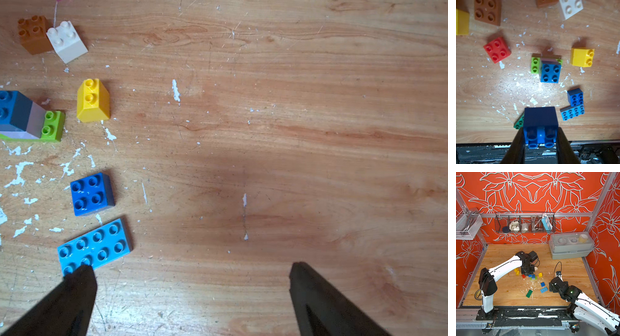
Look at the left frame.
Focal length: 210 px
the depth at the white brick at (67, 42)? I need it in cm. About 20.9 cm.
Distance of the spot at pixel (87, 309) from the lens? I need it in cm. About 8.6 cm.
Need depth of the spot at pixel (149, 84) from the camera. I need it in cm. About 23.3 cm.
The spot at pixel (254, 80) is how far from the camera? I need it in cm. About 25.3 cm.
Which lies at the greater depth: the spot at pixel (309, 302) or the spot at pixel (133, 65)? The spot at pixel (133, 65).
